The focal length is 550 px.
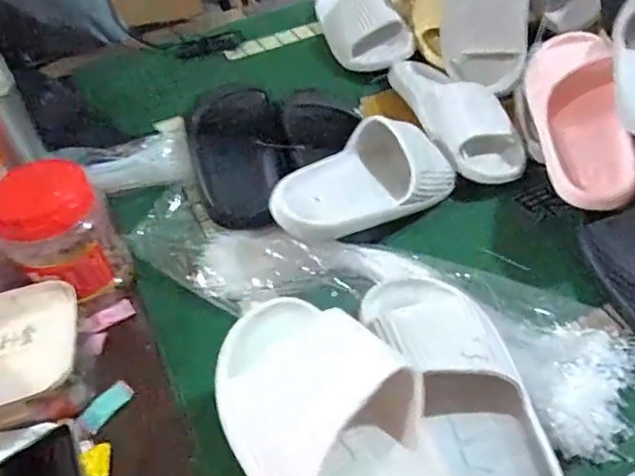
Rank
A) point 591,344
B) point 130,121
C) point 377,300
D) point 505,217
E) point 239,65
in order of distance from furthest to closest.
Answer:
point 239,65
point 130,121
point 505,217
point 377,300
point 591,344

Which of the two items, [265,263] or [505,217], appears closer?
[265,263]

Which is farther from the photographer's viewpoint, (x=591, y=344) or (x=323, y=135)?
(x=323, y=135)

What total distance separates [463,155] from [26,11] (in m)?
0.688

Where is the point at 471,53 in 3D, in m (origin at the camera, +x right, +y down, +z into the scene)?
(0.206, -0.247, 0.719)

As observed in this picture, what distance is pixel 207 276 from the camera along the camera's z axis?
1.778 ft

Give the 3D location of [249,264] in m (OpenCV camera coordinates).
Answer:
(-0.068, 0.027, 0.549)

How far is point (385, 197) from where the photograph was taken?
0.569 m

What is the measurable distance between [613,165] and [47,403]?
1.878ft

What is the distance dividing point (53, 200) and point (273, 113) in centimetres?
27.5

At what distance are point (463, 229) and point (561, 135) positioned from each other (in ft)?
0.488

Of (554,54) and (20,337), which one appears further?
(554,54)

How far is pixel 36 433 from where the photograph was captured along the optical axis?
1.543 feet

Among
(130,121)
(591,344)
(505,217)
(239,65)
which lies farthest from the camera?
(239,65)

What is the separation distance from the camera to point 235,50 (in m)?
0.873

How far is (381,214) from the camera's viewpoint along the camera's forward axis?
22.16 inches

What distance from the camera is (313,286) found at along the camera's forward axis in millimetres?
537

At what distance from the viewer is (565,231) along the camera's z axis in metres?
0.560

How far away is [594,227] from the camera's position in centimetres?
53.7

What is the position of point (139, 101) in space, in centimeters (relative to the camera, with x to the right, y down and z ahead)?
(-25.4, -19.5, 77.9)

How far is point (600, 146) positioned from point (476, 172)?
0.422 feet

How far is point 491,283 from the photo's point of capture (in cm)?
51.7

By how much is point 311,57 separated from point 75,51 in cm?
38.7
